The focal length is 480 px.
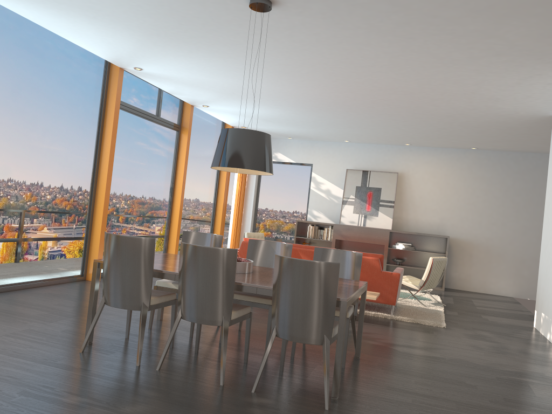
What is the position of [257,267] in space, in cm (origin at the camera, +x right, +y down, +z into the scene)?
(-18, 63, 468)

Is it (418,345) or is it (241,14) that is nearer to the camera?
(241,14)

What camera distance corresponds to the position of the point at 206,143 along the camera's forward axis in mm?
10267

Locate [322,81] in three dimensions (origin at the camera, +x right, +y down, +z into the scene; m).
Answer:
(0.64, -1.68, 6.64)

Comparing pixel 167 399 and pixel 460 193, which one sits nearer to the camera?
pixel 167 399

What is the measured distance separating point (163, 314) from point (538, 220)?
857 centimetres

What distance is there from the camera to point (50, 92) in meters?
6.07

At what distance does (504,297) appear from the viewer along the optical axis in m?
10.1

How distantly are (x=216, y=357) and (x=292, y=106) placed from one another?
5315mm

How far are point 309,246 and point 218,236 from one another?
6.79ft

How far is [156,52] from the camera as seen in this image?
20.1ft

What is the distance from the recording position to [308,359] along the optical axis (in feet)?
13.9

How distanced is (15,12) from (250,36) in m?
2.59

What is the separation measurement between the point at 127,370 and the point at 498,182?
9368mm

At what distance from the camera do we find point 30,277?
6.03m

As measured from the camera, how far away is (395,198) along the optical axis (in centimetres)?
1092

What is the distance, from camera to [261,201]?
12.3 m

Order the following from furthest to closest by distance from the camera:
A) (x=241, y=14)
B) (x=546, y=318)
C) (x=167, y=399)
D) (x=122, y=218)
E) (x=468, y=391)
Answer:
(x=122, y=218) > (x=546, y=318) > (x=241, y=14) > (x=468, y=391) > (x=167, y=399)

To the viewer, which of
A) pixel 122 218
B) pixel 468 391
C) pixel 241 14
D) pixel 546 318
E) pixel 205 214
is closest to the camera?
pixel 468 391

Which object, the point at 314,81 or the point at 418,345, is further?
the point at 314,81

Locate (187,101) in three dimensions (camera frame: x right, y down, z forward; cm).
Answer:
(-163, -187, 885)

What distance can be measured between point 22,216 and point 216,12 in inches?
135

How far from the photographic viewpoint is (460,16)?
4.19m
